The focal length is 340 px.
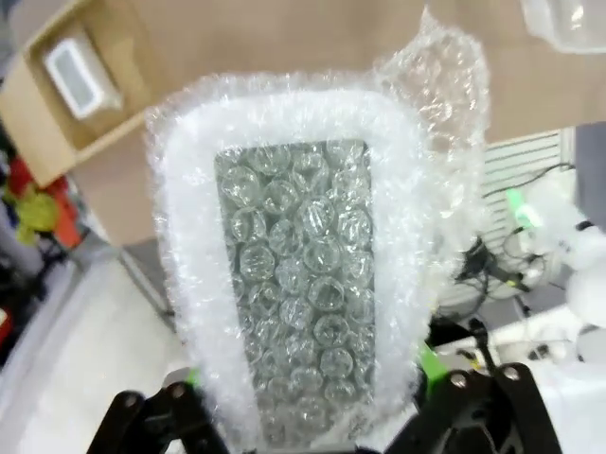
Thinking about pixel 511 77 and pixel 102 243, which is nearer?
pixel 511 77

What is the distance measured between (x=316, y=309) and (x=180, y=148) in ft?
0.18

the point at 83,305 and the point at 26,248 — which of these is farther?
the point at 26,248

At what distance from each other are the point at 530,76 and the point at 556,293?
2.674 ft

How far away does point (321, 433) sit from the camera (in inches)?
3.96

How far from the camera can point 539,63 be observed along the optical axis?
0.47 metres

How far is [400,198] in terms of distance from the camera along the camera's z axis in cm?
8.4

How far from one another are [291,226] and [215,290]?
2.6cm

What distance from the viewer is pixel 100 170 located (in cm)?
59.0

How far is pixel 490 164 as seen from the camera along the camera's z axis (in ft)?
2.38

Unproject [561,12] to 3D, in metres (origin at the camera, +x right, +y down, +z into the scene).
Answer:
(0.471, -0.404, 0.405)

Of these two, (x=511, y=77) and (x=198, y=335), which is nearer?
(x=198, y=335)

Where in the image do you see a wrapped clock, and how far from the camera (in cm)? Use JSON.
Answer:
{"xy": [298, 274], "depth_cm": 8.7}

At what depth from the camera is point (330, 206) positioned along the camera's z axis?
8.3 cm

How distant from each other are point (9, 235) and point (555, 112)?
8.626 ft

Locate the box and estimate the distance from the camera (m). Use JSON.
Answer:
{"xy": [71, 95], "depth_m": 0.446}

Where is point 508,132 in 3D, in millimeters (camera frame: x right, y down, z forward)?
(381, -187, 549)

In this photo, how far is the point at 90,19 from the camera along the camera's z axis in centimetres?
42.6

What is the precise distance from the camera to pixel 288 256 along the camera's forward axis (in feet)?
0.28
